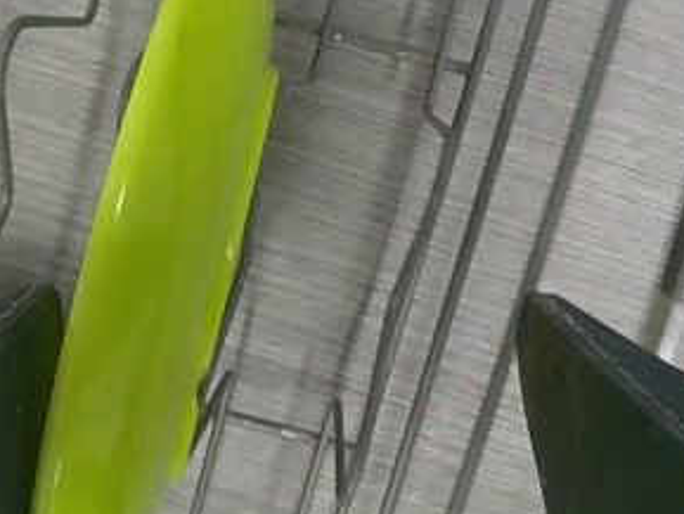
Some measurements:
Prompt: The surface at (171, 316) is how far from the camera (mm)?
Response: 134 millimetres

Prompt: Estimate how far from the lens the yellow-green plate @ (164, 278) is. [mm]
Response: 130 millimetres

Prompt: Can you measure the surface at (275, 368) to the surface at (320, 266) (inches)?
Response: 1.3 inches

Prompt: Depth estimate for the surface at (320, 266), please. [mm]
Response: 273 millimetres

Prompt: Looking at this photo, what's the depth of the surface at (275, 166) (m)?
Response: 0.266 metres

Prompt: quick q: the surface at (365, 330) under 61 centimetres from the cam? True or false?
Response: true

